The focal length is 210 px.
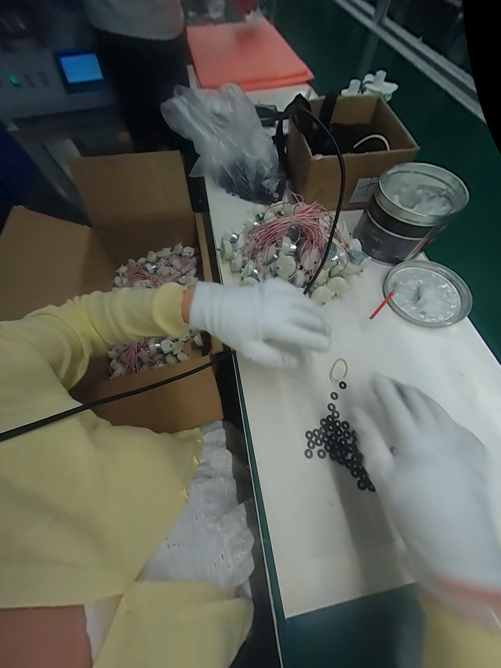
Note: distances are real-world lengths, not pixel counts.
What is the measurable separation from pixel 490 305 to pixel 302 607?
21.45 inches

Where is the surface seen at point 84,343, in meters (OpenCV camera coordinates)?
(-0.215, 0.012, 0.277)

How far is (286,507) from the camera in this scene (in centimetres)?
25.7

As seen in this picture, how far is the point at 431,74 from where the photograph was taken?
27.89 inches

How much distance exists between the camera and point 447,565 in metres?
0.15

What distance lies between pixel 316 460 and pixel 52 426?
0.28m

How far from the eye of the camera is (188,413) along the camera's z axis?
45.6 cm

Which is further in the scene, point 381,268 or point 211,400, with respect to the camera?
point 211,400

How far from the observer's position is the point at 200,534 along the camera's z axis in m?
0.22

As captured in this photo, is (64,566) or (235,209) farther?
(235,209)

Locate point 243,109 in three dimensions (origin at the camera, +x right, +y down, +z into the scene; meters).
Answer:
(-0.014, -0.457, 0.436)

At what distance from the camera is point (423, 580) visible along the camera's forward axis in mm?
156

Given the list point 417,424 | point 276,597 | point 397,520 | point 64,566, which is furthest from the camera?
point 276,597

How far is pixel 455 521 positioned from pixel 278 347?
195mm

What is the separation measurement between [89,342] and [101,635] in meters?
0.26

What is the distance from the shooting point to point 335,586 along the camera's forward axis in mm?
227

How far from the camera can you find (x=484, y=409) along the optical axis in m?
0.30

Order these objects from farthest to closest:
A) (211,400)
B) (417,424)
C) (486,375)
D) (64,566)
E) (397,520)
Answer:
(211,400) → (486,375) → (417,424) → (397,520) → (64,566)

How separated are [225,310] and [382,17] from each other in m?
1.57

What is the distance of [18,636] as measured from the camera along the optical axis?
107mm

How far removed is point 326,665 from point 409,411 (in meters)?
0.27

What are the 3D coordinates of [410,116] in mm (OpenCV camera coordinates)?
(790, -1078, 1062)
